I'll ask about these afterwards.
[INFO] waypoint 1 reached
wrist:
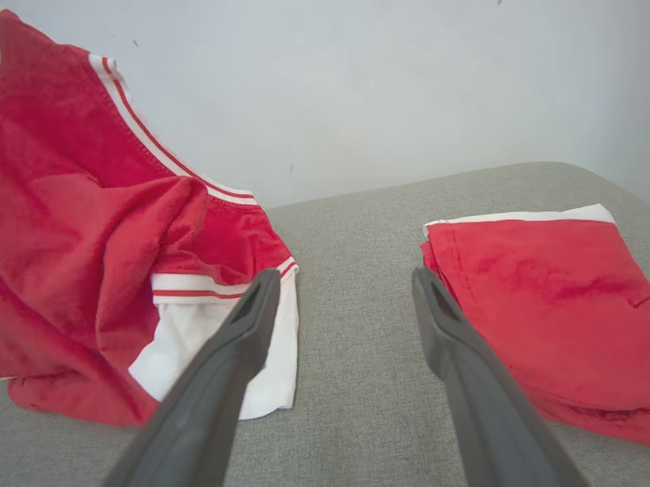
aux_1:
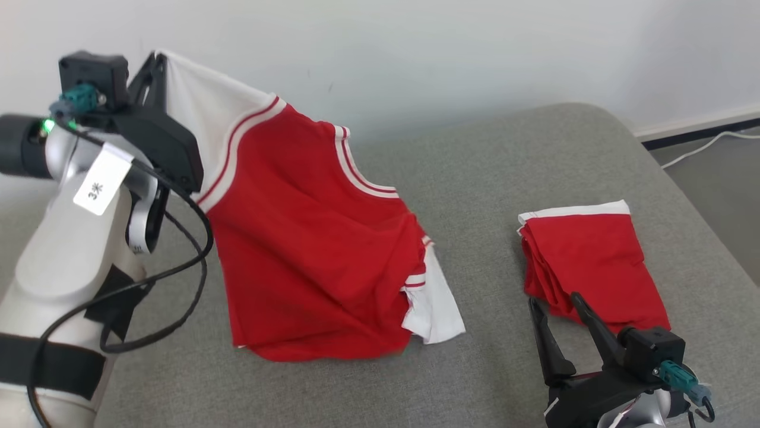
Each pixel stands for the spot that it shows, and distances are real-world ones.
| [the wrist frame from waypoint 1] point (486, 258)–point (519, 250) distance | 27 millimeters |
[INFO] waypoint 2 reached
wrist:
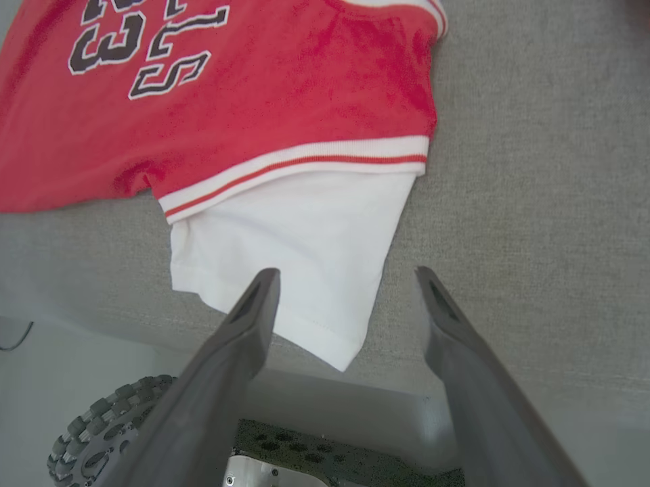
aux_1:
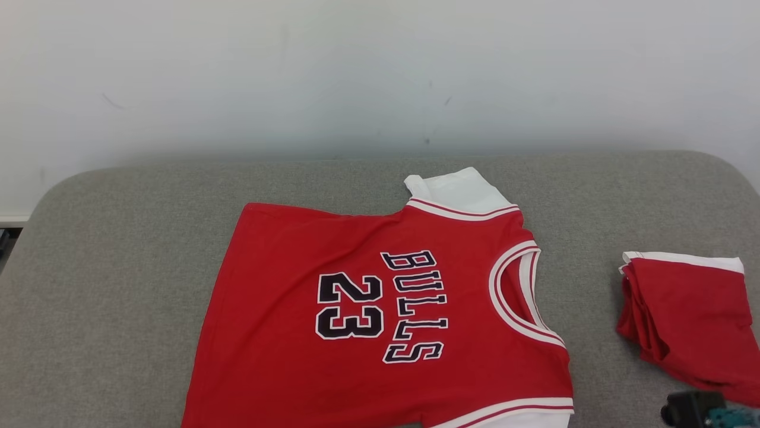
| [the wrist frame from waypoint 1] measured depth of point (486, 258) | 215 millimeters |
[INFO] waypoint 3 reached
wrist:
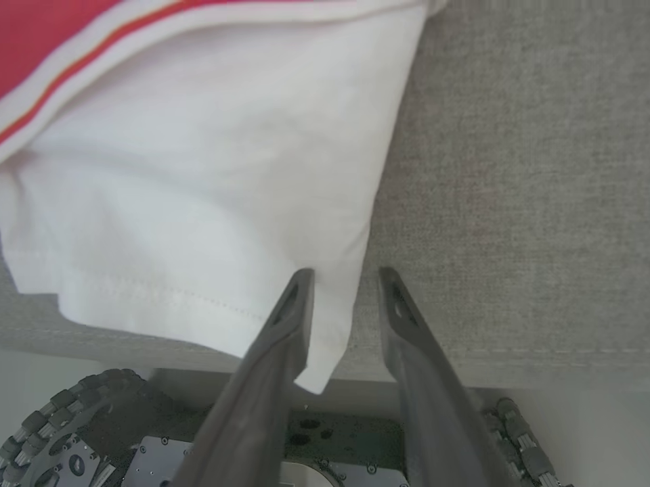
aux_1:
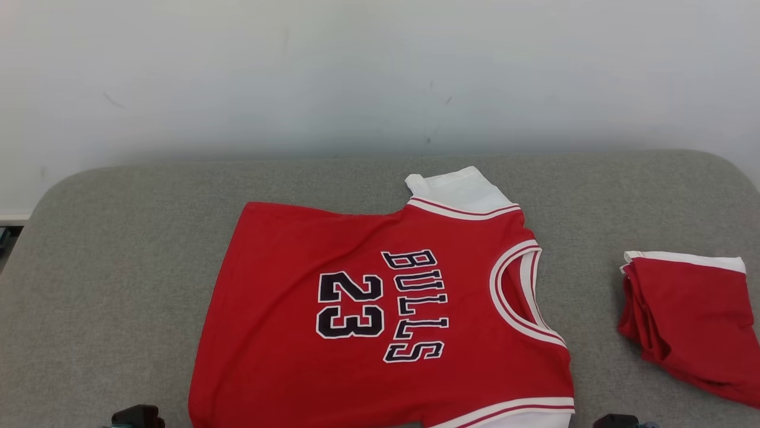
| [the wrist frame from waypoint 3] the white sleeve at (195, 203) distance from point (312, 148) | 40 millimeters |
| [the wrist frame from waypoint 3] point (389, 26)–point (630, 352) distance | 115 millimeters |
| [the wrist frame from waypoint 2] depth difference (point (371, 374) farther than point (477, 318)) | 30 millimeters |
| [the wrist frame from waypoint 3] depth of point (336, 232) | 91 millimeters |
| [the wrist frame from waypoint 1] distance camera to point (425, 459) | 178 millimeters |
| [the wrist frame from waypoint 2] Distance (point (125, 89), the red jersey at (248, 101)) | 109 millimeters |
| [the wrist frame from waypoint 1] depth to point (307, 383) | 225 millimeters |
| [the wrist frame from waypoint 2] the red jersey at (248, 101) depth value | 193 millimeters |
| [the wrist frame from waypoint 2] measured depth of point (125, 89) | 239 millimeters |
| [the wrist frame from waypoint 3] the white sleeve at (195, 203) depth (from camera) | 99 millimeters |
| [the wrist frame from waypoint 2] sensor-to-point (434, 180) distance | 156 millimeters |
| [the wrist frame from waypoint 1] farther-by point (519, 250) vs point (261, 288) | 122 millimeters |
